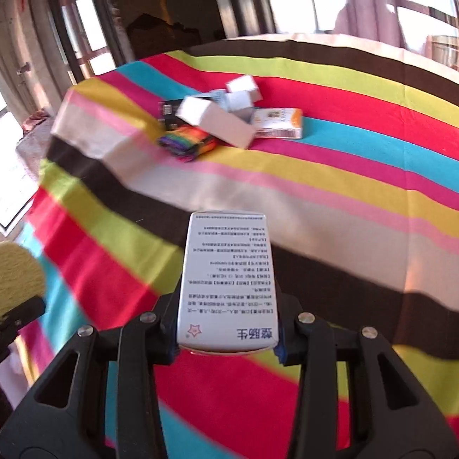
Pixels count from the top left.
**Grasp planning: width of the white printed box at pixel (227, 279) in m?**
Around 0.039 m.

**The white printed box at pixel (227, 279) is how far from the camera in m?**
Around 0.086 m.

